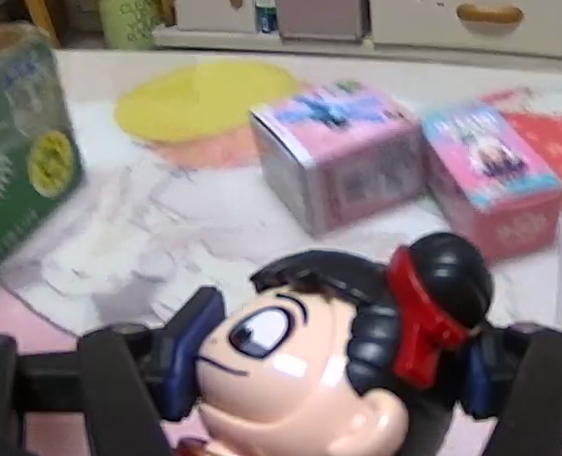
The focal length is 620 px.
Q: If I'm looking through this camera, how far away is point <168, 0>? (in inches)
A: 58.3
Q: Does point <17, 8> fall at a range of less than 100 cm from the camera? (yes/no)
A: no
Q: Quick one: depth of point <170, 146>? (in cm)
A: 39.6
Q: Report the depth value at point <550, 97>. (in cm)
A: 38.4
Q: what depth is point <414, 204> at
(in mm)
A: 310
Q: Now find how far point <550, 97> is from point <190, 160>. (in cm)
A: 24.2
